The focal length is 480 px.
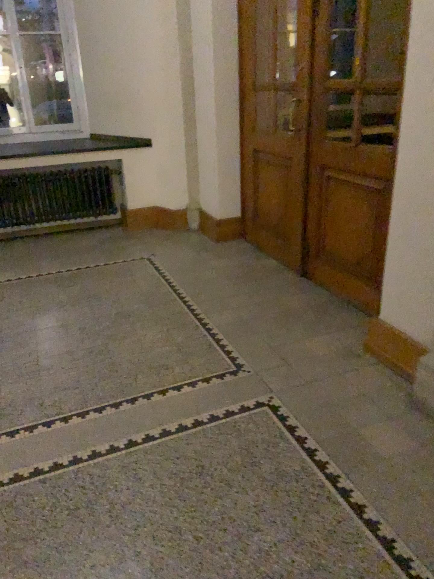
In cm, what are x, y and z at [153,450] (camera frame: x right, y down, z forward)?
(-27, 73, 210)

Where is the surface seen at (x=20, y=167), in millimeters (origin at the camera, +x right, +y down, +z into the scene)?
(-1967, -1163, 4840)

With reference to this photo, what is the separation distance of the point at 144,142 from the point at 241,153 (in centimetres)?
111

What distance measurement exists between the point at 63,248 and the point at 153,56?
6.82ft

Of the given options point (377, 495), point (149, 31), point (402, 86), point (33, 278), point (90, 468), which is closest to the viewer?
point (377, 495)

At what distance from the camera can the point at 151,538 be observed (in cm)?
170

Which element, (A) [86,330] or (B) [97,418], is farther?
(A) [86,330]

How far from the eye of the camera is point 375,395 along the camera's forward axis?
2383 millimetres

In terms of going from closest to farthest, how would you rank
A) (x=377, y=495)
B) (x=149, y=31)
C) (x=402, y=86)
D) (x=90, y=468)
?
(x=377, y=495) < (x=90, y=468) < (x=402, y=86) < (x=149, y=31)

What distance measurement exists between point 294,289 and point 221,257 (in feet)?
3.09

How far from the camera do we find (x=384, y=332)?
2586 millimetres

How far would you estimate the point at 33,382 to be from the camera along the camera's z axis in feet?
8.65

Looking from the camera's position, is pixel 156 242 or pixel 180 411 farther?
pixel 156 242

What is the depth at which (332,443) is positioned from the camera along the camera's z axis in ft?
6.86

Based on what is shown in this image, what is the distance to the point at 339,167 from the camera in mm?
3221

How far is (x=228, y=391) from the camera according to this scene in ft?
8.16

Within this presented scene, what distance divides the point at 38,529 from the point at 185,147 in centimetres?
390

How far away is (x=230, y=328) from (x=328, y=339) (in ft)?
2.01

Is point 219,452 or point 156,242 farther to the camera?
point 156,242

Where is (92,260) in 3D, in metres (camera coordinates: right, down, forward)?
(-1.14, -0.21, 4.44)

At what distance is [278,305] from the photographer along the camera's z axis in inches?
133

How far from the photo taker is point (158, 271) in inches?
160

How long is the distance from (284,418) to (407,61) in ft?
5.66
